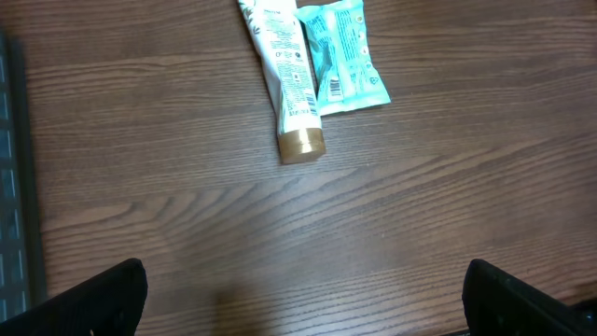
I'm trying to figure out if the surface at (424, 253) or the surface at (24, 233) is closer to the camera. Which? the surface at (24, 233)
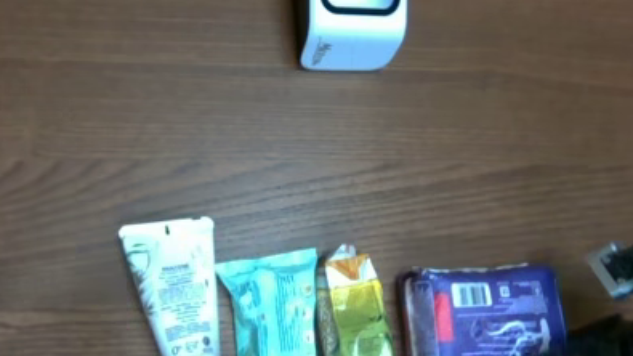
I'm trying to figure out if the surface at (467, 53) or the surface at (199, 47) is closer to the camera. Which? the surface at (199, 47)
